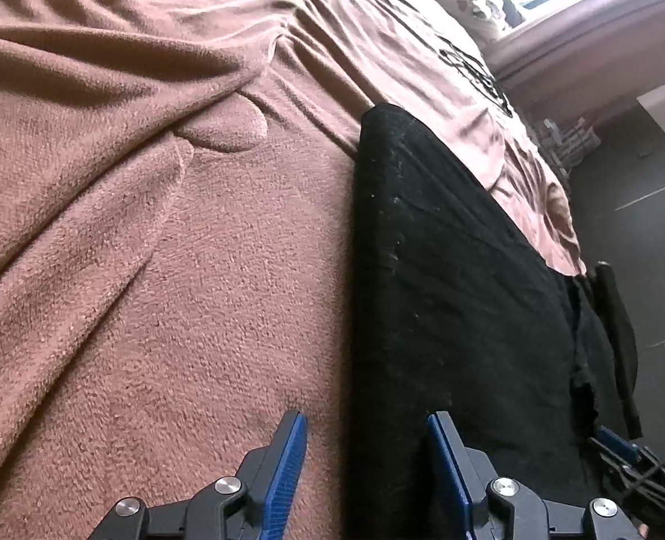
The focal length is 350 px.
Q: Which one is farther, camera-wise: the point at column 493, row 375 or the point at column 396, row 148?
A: Seen from the camera, of the point at column 493, row 375 and the point at column 396, row 148 the further one is the point at column 396, row 148.
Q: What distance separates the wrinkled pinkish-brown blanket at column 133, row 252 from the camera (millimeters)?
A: From the lens, the wrinkled pinkish-brown blanket at column 133, row 252 is about 102 millimeters away.
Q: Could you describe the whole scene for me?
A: A fuzzy pinkish-brown blanket is spread out in wrinkles and folds, with a piece of black cloth lying on its right side. Dark gripper fingers with blue pads reach in from the bottom edge, and another gripper part shows at the lower right. A dark floor is visible off to the right, and there is bright light at the top.
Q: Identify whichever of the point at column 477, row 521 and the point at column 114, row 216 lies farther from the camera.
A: Of the point at column 477, row 521 and the point at column 114, row 216, the one farther from the camera is the point at column 114, row 216.
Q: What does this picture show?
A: It shows a robot gripper's blue-padded fingers over a soft pinkish-brown blanket with a black cloth lying on it.
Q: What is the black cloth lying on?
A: It is lying on the pinkish-brown blanket.
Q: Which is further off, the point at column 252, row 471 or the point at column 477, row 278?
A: Between the point at column 252, row 471 and the point at column 477, row 278, the greater distance from the camera belongs to the point at column 477, row 278.
